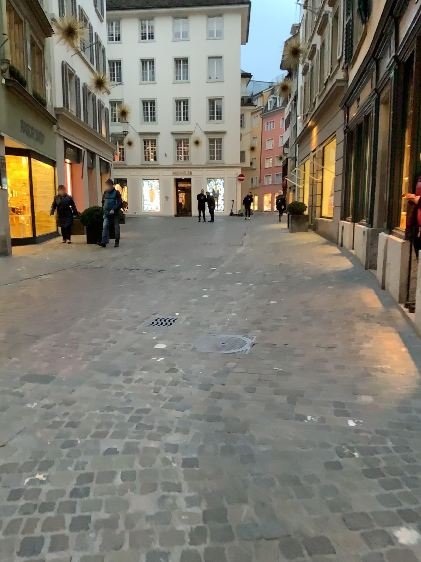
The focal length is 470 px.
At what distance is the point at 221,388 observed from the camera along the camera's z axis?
3039 mm

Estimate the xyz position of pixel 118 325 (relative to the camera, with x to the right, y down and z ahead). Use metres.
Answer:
(-0.89, 0.49, 4.52)

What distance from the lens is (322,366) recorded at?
3.37m

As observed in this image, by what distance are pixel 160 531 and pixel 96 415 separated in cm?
107

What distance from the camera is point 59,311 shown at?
16.3 ft

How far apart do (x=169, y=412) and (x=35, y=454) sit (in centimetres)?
75

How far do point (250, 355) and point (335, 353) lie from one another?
0.67 m

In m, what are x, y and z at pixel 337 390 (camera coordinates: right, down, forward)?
(0.81, 0.73, 2.95)

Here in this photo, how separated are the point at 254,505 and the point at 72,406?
139 centimetres

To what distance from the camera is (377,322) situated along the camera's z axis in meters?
4.43

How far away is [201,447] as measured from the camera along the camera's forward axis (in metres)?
2.33

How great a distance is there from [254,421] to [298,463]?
0.46 metres

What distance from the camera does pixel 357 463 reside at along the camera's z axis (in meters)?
2.15

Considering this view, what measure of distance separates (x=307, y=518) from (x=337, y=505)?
15cm

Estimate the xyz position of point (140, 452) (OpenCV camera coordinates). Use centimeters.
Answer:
(-34, 88, 230)

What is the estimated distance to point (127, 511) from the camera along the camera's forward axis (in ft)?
6.16

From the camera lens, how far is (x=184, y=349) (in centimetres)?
383

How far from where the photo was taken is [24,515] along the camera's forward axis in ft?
6.15
